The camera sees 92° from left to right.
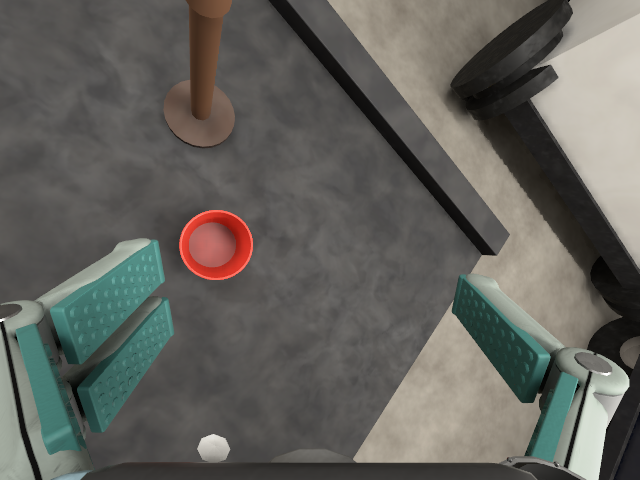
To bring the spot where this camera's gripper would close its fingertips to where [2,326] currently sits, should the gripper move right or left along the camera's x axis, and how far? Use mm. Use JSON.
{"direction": "left", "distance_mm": 67}

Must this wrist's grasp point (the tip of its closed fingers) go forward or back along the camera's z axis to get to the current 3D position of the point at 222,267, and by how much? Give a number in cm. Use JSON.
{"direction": "forward", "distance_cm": 23.2}

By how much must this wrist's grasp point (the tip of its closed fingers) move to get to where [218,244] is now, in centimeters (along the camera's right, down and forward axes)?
(-12.0, -1.6, 24.7)

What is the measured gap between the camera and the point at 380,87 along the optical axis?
444 mm

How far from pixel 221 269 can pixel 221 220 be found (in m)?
0.06

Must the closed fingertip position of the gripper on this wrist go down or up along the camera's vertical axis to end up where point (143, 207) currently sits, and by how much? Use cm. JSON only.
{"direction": "up", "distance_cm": 5.8}

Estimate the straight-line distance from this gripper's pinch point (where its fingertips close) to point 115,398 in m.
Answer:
0.07

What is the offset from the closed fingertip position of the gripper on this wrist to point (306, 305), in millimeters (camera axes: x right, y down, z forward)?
(-15, 69, 298)

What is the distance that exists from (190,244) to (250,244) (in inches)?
3.78

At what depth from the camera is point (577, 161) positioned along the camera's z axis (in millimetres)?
1568

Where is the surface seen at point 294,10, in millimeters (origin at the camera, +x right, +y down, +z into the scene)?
(-33, -294, 398)

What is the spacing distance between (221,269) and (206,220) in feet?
0.19

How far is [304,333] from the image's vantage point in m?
0.43

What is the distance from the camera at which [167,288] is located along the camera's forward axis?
36.4cm

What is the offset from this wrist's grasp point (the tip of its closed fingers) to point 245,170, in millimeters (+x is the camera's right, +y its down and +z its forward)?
(-93, -111, 269)

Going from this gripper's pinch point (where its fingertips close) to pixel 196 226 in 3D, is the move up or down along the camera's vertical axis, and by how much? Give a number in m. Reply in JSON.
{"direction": "up", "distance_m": 0.037}

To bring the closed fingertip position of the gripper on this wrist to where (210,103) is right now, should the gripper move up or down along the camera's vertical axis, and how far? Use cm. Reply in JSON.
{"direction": "up", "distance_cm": 16.8}

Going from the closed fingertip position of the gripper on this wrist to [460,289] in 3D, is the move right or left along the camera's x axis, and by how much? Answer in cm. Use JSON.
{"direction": "right", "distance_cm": 6.1}

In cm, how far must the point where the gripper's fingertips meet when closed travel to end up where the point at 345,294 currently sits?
32.9

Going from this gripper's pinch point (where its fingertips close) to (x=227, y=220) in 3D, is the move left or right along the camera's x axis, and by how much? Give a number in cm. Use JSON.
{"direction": "left", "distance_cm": 9.8}
